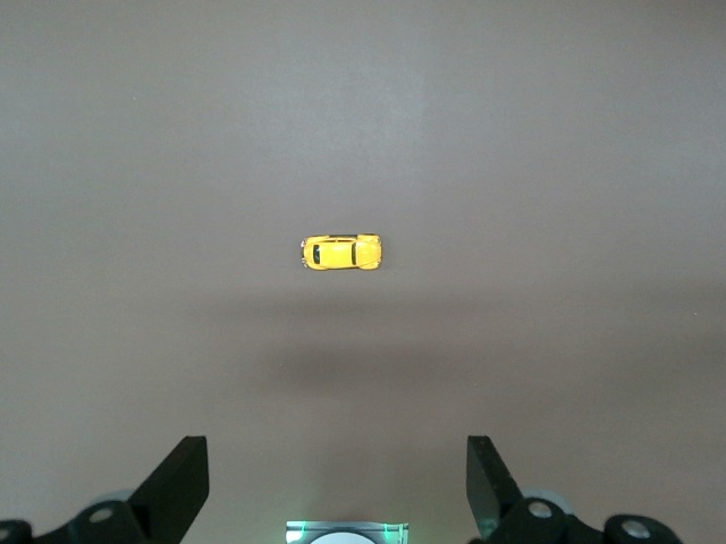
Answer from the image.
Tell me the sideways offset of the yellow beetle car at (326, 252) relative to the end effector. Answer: It's 4.4 cm to the left.
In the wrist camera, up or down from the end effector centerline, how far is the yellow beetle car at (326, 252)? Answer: Moving 5.8 cm up aligns it.
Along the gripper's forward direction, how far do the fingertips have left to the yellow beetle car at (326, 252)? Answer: It's 42.2 cm.
